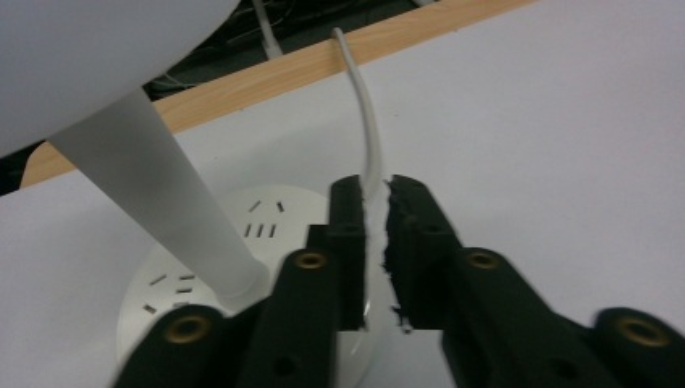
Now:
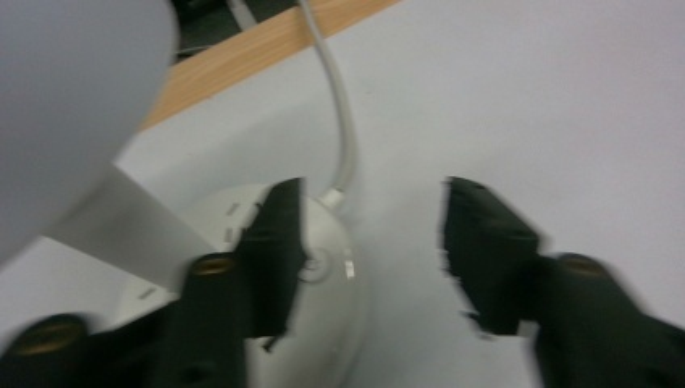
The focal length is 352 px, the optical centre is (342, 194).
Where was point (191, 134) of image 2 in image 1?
[221, 140]
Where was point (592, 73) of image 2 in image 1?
[617, 113]
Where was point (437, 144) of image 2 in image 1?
[460, 167]
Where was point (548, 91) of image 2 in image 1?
[573, 126]
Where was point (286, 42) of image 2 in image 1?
[320, 67]
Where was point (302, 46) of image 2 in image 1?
[335, 71]
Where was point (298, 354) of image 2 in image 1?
hidden
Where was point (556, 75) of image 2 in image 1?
[581, 112]
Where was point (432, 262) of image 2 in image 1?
hidden
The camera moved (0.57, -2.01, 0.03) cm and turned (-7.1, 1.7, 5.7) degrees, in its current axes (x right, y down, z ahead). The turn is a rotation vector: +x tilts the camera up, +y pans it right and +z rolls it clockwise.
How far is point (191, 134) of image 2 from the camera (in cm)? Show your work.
In image 1: (221, 140)
Lens distortion: small
With the camera's turn undone = (221, 140) rotated by (7.1, -1.7, -5.7) degrees = (199, 107)
Shift in y = 107 − 134 = -27 px
Pixels from centre = 107 − 194 = -87 px
Depth = (focal length × move down − pixels from centre × move ahead) / shift = (352 × (-2.01) − (-87) × 0.03) / (-27) = (-707.52 − (-2.61)) / (-27) = -704.91 / (-27) = 26.1 cm
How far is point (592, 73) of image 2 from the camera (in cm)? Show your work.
In image 1: (617, 113)
Lens distortion: small
With the camera's turn undone = (617, 113) rotated by (7.1, -1.7, -5.7) degrees = (600, 41)
Shift in y = 41 − 73 = -32 px
Pixels from centre = 41 − 194 = -153 px
Depth = (focal length × move down − pixels from centre × move ahead) / shift = (352 × (-2.01) − (-153) × 0.03) / (-32) = (-707.52 − (-4.59)) / (-32) = -702.93 / (-32) = 22.0 cm
